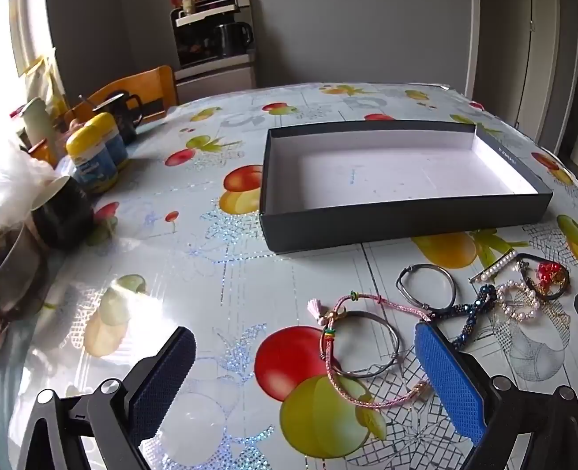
### How far does the spot at (342, 446) lie from the point of view of this shot?
(1) 5 centimetres (2) 53 centimetres (3) 24 centimetres (4) 11 centimetres
4

### the spot at (507, 111) or the spot at (532, 229) nearer to camera
(1) the spot at (507, 111) (2) the spot at (532, 229)
2

### Now find how far the spot at (342, 446) is from the spot at (535, 212).
(1) 39 centimetres (2) 28 centimetres (3) 55 centimetres (4) 78 centimetres
2

### Is the separation between the spot at (321, 246) and the camera under 32 centimetres?
(1) Yes (2) No
1

### Depth of the spot at (454, 127) from the viewer?
(1) 31 centimetres (2) 295 centimetres (3) 65 centimetres (4) 138 centimetres
1

### Distance of the spot at (507, 111) relative to the spot at (532, 229)?
(1) 27 centimetres (2) 243 centimetres (3) 117 centimetres (4) 57 centimetres
2

### If I'm looking through this camera, how far away is the spot at (535, 212)?
(1) 34 centimetres (2) 60 centimetres (3) 19 centimetres (4) 105 centimetres
3

### The spot at (335, 76) is less than 300 centimetres from camera, true?
(1) Yes (2) No
1

